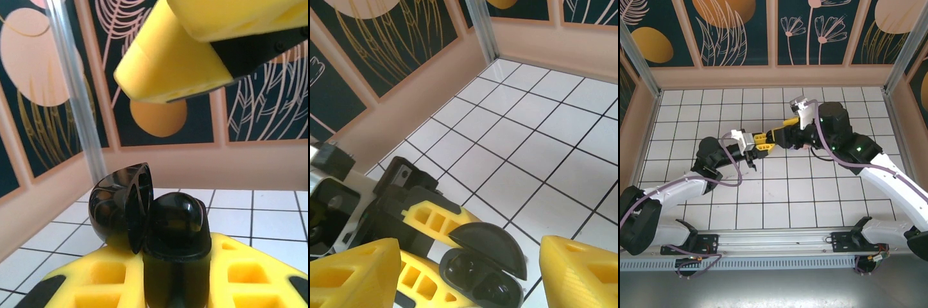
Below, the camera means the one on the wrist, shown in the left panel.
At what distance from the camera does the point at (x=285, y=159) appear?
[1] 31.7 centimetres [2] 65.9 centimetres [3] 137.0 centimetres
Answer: [2]
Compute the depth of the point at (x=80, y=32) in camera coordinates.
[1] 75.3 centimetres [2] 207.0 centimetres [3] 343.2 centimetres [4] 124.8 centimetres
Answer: [1]
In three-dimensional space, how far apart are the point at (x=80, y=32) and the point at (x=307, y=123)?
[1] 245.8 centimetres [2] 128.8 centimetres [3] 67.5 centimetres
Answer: [3]
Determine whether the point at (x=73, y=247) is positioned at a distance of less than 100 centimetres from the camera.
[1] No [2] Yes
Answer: [2]
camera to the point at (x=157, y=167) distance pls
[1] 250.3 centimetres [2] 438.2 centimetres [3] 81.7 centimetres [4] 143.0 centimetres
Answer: [3]
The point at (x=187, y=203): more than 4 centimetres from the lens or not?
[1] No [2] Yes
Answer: [2]
